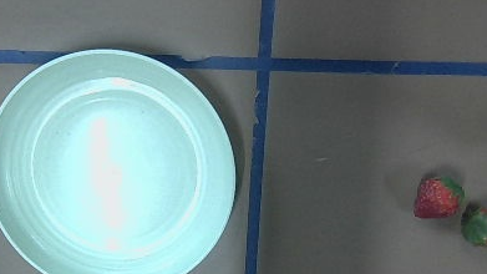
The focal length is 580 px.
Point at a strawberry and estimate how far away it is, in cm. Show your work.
Pixel: (440, 196)
Opposite edges: (439, 177), (439, 217)
Size in pixels = 217 - 177 = 40 px
Actual size ≈ 3.1 cm
Distance = focal length * actual size / size in pixels = 580 * 3.1 / 40 = 45.0 cm
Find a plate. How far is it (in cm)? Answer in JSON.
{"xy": [111, 160], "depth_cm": 46.8}
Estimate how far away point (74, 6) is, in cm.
44.2
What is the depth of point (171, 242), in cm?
48.1
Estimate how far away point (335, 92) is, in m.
0.450
